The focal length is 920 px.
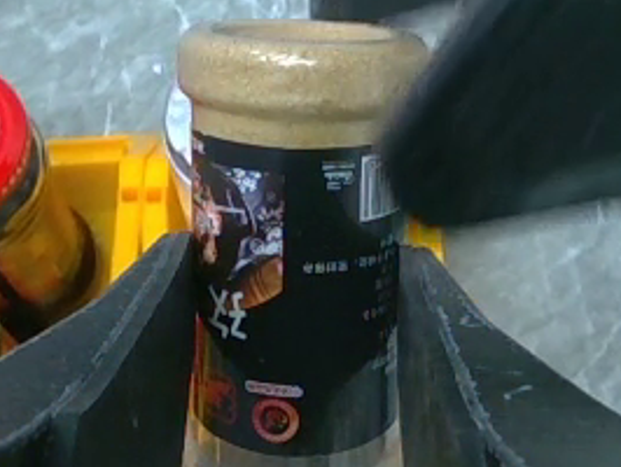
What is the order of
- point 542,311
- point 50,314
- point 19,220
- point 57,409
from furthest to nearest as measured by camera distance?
point 542,311 → point 50,314 → point 19,220 → point 57,409

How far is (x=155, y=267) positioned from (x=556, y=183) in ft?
0.193

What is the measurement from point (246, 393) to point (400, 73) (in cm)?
5.6

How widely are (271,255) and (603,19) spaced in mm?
66

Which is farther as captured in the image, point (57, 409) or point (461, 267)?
point (461, 267)

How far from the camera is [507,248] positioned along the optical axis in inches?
17.74

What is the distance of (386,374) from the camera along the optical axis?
151mm

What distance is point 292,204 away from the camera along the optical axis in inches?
5.28

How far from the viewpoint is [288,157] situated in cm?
13.2

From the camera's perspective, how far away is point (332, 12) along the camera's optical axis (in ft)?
0.559

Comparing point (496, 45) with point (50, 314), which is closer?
point (496, 45)

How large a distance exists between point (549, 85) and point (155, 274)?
0.061 meters

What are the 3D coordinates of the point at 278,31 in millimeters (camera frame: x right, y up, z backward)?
(-5, 31, -139)

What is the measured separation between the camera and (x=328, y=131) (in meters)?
0.131

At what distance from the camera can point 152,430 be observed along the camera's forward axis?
0.108m

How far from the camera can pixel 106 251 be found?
0.435 m

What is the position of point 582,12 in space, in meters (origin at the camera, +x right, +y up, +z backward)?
(0.026, 0.021, -0.085)
